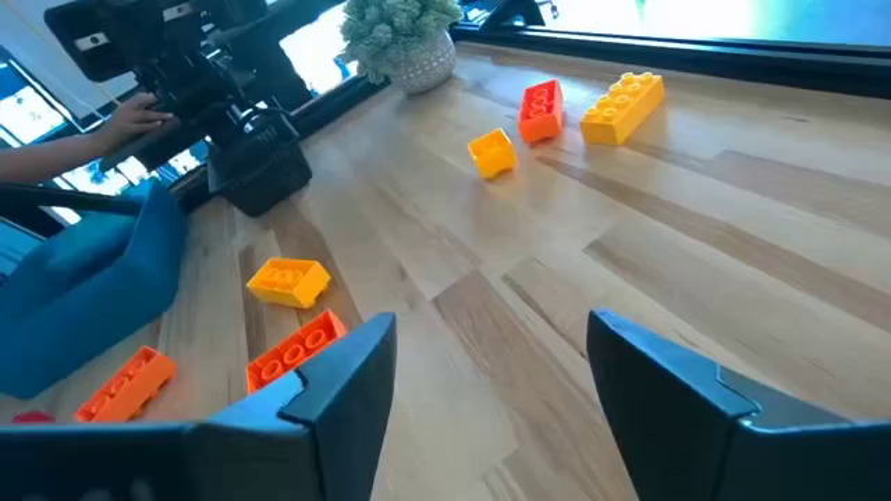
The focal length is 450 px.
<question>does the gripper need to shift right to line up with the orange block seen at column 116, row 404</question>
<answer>no</answer>
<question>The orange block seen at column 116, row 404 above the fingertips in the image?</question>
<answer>no</answer>
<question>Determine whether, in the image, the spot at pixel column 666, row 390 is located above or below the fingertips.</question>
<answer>below</answer>
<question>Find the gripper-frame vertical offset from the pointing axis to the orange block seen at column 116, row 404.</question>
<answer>16.5 cm down</answer>
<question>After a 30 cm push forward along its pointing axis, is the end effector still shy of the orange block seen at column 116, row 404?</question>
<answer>no</answer>
